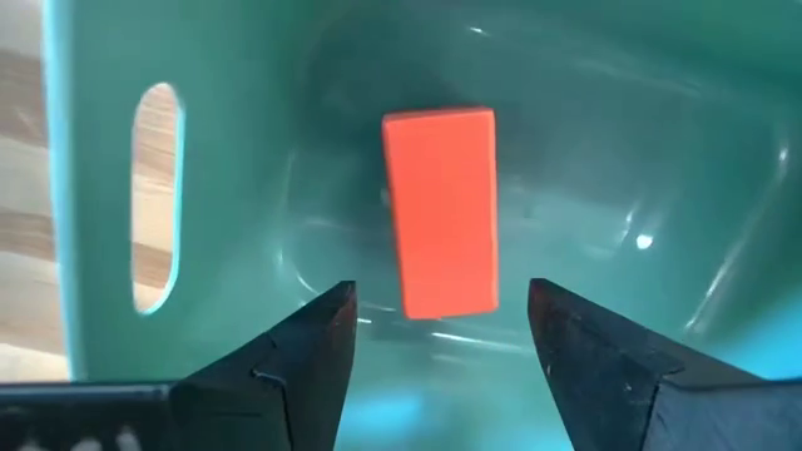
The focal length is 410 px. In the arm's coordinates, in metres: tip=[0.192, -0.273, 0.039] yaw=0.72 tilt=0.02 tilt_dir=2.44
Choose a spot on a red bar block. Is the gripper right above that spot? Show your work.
Red bar block: at (439, 214)
Where the gripper would land: (443, 274)
Offset right in the image ≈ -0.003 m
Offset up in the image ≈ 0.018 m
Image right, in the arm's axes = (cos(yaw), sin(yaw)) = (cos(0.72), sin(0.72)) = (0.752, 0.659)
Image up, in the arm's axes = (-sin(yaw), cos(yaw)) = (-0.659, 0.752)
Move = offset right × image right + offset up × image up = -0.003 × (0.752, 0.659) + 0.018 × (-0.659, 0.752) = (-0.014, 0.012) m
New position = tip + move = (0.192, -0.273) + (-0.014, 0.012) = (0.178, -0.261) m
Distance to move = √((-0.014)² + 0.012²) = 0.018 m
Lined up (within 0.02 m)? 0.018 < 0.02, so yes
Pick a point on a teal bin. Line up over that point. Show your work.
Teal bin: at (99, 188)
Where the gripper would land: (443, 274)
Offset right in the image ≈ -0.061 m
Offset up in the image ≈ 0.038 m
Image right, in the arm's axes = (cos(yaw), sin(yaw)) = (cos(0.72), sin(0.72)) = (0.752, 0.659)
Image up, in the arm's axes = (-sin(yaw), cos(yaw)) = (-0.659, 0.752)
Move = offset right × image right + offset up × image up = -0.061 × (0.752, 0.659) + 0.038 × (-0.659, 0.752) = (-0.071, -0.012) m
New position = tip + move = (0.192, -0.273) + (-0.071, -0.012) = (0.121, -0.285) m
Distance to move = √((-0.071)² + (-0.012)²) = 0.072 m
Lined up before the move (within 0.02 m)? 0.072 ≥ 0.02, so no
